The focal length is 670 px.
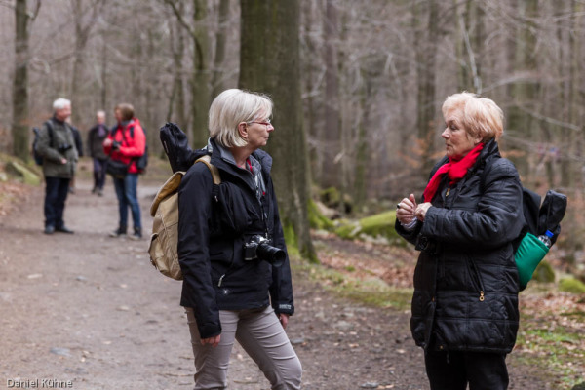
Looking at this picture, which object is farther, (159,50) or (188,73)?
(159,50)

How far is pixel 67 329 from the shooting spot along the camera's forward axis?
675 centimetres

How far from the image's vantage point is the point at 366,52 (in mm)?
24156

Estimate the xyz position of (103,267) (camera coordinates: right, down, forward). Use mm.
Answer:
(-2735, 1053, 9742)

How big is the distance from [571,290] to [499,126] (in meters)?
9.77

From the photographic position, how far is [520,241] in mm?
3467

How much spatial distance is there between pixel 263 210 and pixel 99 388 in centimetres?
246

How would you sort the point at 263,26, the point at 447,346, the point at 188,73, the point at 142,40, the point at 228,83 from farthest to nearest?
the point at 142,40 → the point at 228,83 → the point at 188,73 → the point at 263,26 → the point at 447,346

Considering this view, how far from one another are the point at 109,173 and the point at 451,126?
857 centimetres

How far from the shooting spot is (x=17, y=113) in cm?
2298

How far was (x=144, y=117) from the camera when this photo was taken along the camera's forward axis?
40.0 m

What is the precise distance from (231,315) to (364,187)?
2642cm

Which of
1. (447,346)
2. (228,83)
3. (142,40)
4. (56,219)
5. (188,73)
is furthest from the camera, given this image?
(142,40)

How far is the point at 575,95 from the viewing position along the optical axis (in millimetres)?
18328

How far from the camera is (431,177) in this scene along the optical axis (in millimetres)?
3725

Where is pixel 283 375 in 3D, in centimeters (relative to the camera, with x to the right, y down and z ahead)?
(-5, 96, 356)

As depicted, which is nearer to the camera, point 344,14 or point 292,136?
point 292,136

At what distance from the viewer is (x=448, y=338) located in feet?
10.9

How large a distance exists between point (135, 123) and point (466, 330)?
8.63m

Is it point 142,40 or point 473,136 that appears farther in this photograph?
point 142,40

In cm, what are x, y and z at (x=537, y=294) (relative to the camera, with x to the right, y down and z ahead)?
(399, 163, 1093)

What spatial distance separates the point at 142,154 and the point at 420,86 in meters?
16.0

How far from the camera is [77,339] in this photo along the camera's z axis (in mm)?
6445
